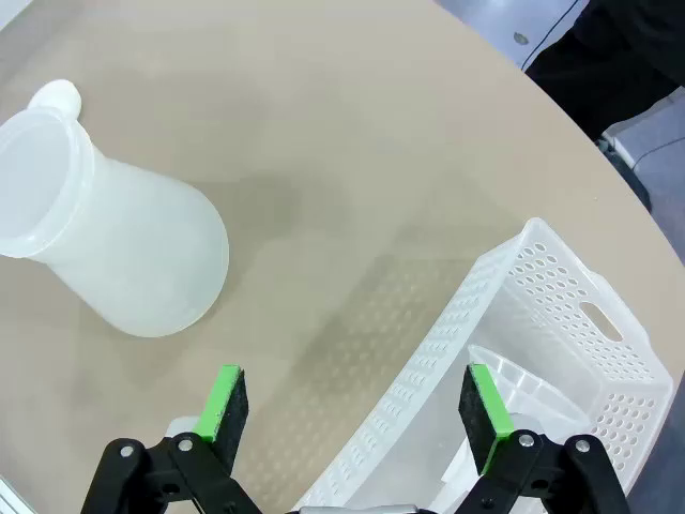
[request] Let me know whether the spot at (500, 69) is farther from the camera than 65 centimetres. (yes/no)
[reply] no
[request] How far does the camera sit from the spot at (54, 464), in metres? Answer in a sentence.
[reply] In camera coordinates, the spot at (54, 464) has a depth of 0.208 metres.
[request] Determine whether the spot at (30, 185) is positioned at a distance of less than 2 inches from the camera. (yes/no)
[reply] no
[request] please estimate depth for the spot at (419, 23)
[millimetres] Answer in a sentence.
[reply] The distance from the camera to the spot at (419, 23) is 306 millimetres.
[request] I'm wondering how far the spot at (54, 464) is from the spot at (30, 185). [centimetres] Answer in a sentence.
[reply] Going straight from the spot at (30, 185) to the spot at (54, 464) covers 25.3 centimetres.
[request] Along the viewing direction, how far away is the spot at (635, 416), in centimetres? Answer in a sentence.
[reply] The estimated depth of the spot at (635, 416) from the camera is 24.5 centimetres.
